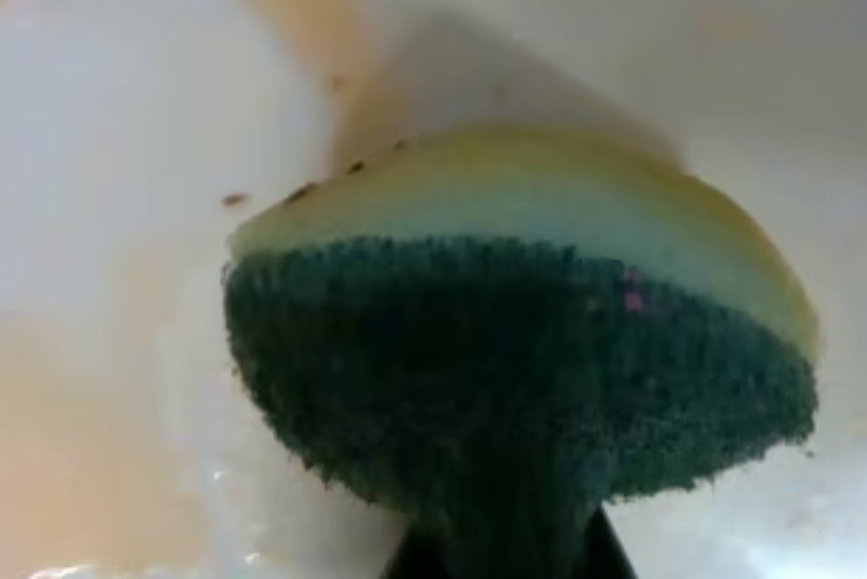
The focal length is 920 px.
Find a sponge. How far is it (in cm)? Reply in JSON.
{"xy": [523, 317], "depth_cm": 8.2}
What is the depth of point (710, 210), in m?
0.100
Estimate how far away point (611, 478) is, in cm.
8.7
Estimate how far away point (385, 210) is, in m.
0.085
